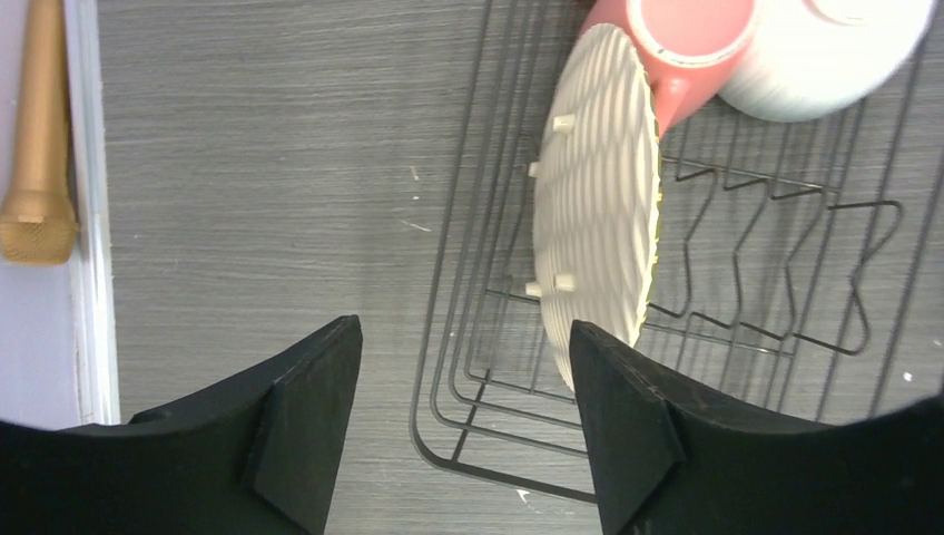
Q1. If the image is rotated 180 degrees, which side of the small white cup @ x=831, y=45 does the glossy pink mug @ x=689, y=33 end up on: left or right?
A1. right

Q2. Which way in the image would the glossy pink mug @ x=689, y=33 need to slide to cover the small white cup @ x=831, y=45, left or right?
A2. right

